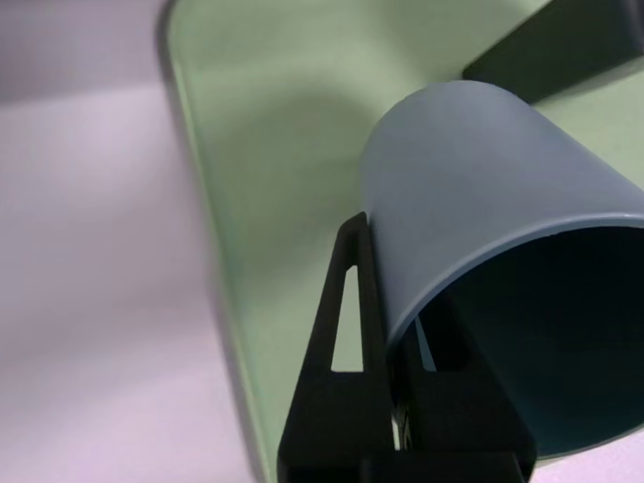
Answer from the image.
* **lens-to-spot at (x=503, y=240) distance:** 7.1 centimeters.
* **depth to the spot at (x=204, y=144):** 21.4 centimeters.
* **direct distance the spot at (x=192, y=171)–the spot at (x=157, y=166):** 1.6 centimeters.
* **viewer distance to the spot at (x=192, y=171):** 21.5 centimeters.
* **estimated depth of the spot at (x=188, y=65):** 21.2 centimeters.
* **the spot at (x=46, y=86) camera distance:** 20.5 centimeters.
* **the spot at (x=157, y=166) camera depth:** 21.2 centimeters.
